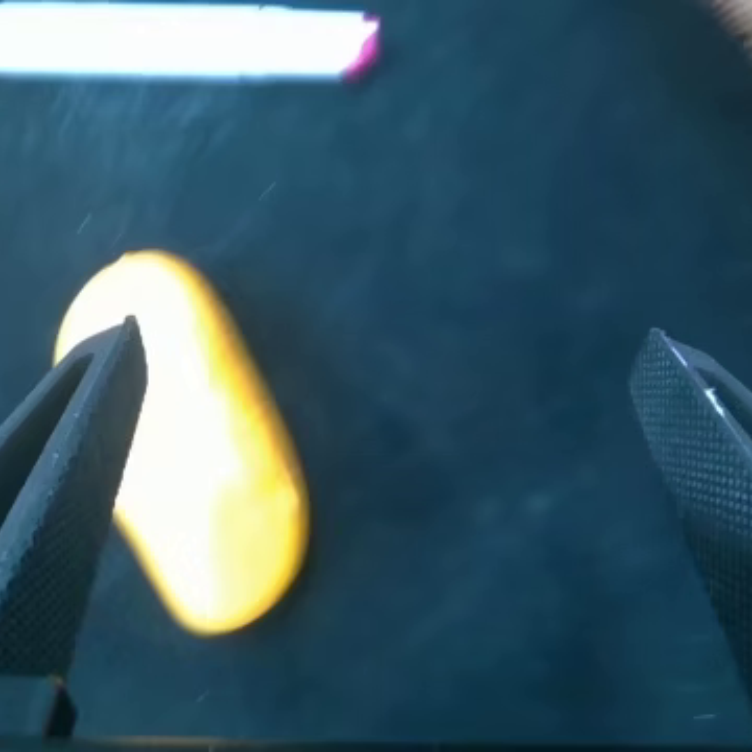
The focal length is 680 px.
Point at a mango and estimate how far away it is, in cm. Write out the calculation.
Location: (197, 460)
Edges: (104, 267), (266, 611)
Span in pixels = √((266 - 104)² + (611 - 267)²) = 380 px
True span ≈ 11.8 cm
Distance from the camera = focal length × true span / span in pixels = 680 × 11.8 / 380 = 21.1 cm
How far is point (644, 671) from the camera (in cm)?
22.8
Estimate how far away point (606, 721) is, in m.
0.233
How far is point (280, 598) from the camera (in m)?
0.245
